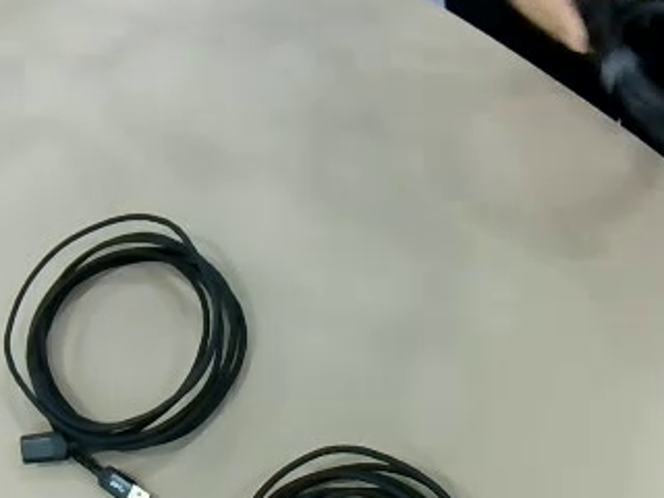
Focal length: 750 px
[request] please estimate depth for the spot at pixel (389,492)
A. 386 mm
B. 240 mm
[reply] A.
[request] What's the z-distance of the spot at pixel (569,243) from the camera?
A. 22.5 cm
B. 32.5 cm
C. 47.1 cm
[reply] C.
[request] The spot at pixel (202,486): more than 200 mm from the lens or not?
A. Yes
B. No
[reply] A.
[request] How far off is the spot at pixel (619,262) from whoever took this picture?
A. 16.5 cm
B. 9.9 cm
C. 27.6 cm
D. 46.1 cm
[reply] D.
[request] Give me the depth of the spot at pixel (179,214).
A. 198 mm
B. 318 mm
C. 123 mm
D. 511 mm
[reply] D.
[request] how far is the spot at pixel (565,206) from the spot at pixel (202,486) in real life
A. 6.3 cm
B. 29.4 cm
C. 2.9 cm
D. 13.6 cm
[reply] B.
